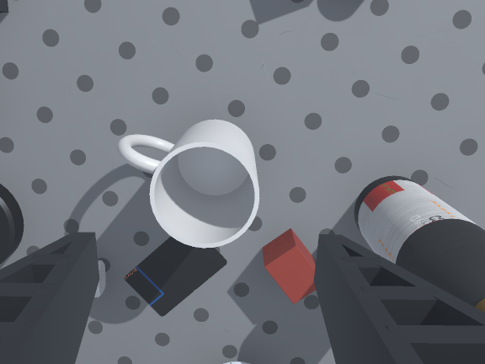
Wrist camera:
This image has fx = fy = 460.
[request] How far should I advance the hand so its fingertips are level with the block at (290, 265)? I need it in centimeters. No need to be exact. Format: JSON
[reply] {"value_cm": 23}
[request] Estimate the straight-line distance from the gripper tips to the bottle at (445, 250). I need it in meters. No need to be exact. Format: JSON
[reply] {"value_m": 0.21}
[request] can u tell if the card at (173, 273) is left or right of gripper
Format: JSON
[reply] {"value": "left"}
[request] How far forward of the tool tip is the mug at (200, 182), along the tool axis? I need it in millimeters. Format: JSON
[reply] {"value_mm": 284}
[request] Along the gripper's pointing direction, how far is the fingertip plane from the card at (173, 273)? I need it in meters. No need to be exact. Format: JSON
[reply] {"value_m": 0.27}
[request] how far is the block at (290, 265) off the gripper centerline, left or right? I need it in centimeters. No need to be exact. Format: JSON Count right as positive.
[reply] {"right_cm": 7}
